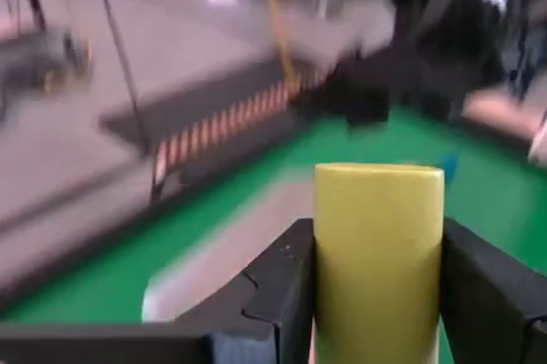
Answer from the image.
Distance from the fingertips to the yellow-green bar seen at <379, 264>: 0.9 inches.
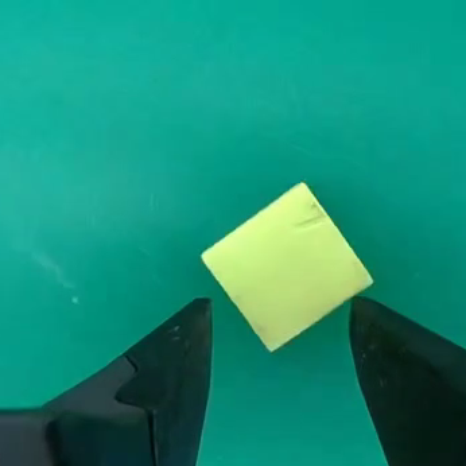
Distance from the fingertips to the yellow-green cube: 0.6 inches.
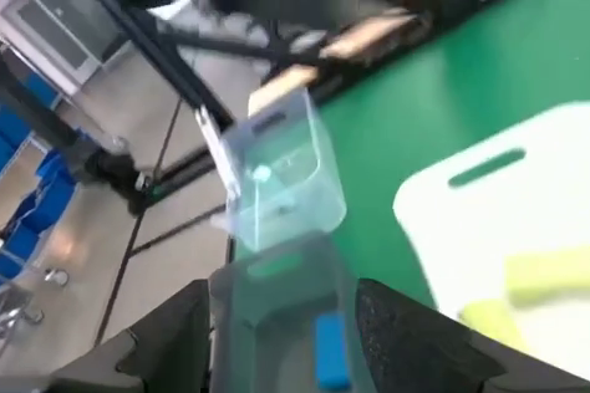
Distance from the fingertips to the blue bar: 10.4 inches.
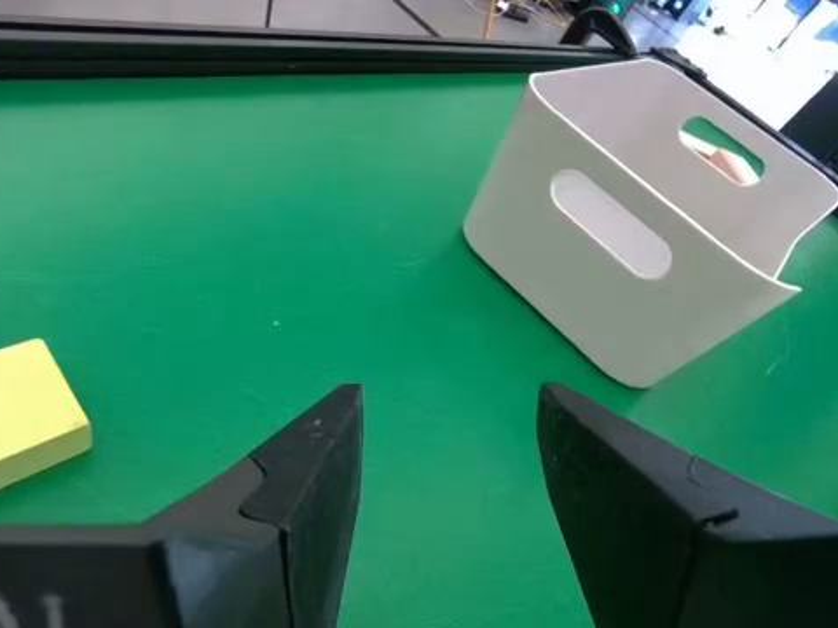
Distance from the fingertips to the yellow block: 4.4 inches.
